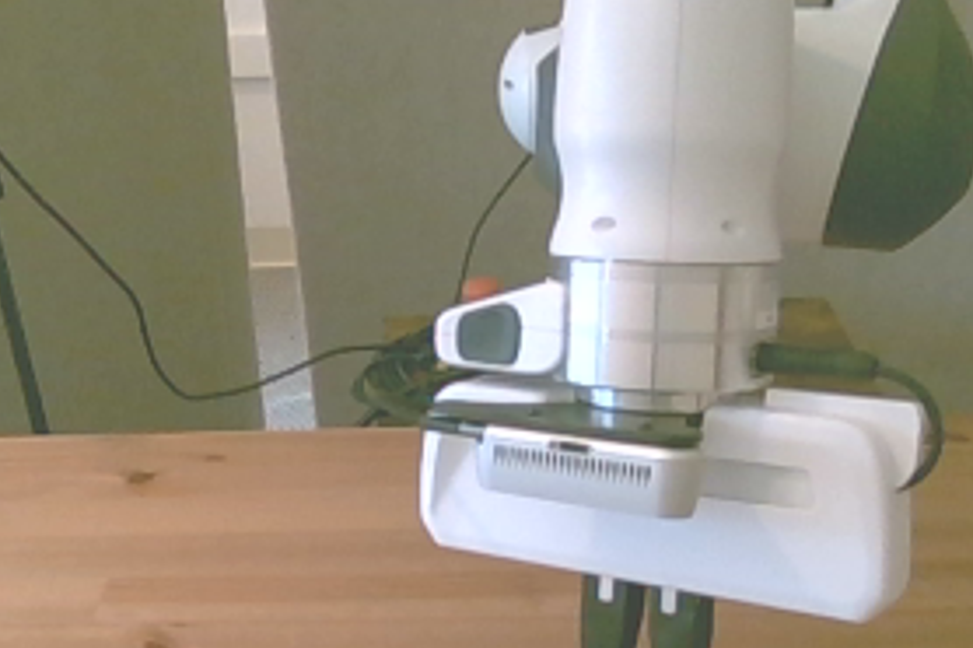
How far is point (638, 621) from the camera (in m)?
0.55
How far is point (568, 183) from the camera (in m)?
0.50
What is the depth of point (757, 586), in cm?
50.9
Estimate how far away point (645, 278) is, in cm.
48.2
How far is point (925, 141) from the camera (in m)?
0.53
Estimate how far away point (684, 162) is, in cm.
47.3
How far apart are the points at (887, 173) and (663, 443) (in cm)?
14.3
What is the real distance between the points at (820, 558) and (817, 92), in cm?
18.7
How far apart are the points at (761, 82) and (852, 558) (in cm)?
16.8
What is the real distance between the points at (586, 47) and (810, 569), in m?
0.20
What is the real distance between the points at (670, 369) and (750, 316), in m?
0.04
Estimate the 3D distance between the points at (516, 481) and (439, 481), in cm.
3.7
